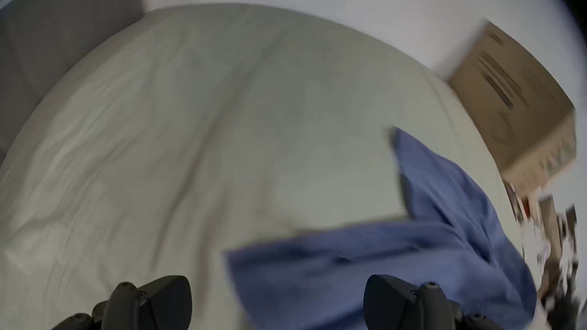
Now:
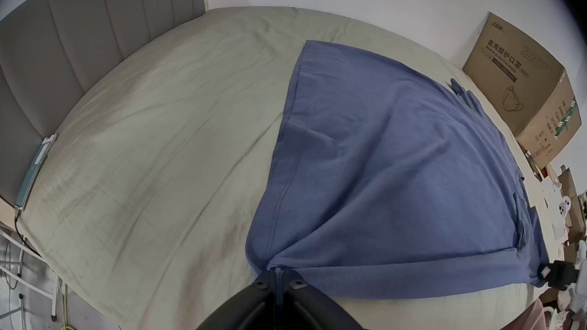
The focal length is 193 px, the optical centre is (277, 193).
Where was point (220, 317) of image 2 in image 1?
on the gripper
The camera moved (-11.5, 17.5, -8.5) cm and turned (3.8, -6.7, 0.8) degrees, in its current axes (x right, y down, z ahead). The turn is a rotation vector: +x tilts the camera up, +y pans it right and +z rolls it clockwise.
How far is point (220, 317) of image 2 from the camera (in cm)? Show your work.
In image 1: it moves with the camera, so can't triangulate
Estimated depth ≈ 6.3 cm
